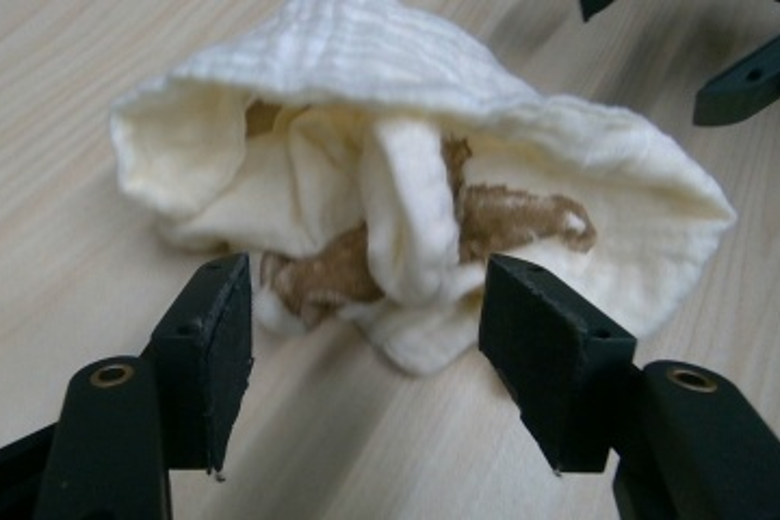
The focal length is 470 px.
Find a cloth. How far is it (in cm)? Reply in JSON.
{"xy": [341, 146], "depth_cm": 13.3}
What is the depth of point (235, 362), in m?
0.087
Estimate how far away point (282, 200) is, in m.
0.136
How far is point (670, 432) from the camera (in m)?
0.058
